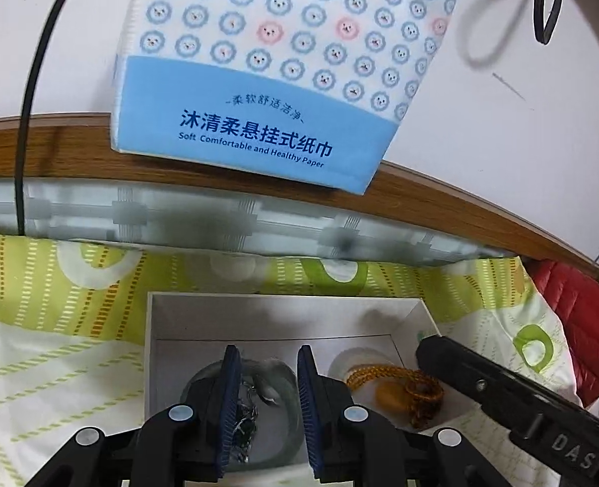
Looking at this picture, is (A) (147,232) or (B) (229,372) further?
(A) (147,232)

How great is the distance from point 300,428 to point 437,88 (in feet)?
0.911

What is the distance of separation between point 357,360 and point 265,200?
5.83 inches

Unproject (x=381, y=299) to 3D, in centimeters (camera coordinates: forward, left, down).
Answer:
(20.0, -5.5, 3.6)

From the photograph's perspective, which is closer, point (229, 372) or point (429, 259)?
point (229, 372)

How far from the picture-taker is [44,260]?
6.17 inches

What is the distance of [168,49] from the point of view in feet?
0.349

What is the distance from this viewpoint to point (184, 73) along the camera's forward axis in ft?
0.381

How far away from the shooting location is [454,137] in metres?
0.261

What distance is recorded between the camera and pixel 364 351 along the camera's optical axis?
21.4cm

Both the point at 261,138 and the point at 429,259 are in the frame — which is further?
the point at 429,259

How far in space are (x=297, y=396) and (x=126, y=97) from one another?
185 mm

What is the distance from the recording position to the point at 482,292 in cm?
31.9

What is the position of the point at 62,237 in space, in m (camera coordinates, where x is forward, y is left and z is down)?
(0.218, 0.209, -0.011)

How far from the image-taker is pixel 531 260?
14.67 inches

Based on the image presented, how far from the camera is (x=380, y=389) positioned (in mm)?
188

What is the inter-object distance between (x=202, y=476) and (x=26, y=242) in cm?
19.9
